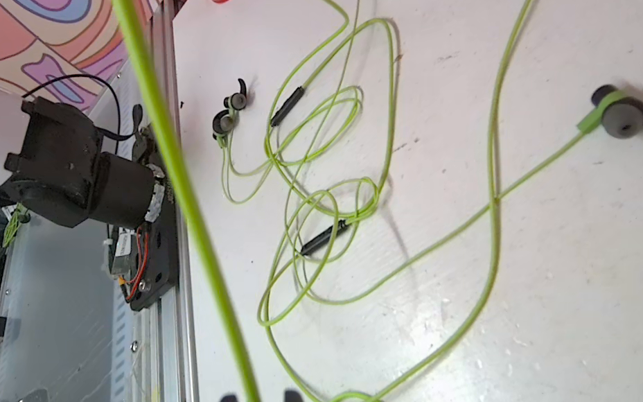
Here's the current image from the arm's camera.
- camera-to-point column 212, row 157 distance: 422 millimeters.
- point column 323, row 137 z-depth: 326 millimeters.
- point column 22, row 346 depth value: 647 millimeters.
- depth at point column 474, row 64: 259 millimeters.
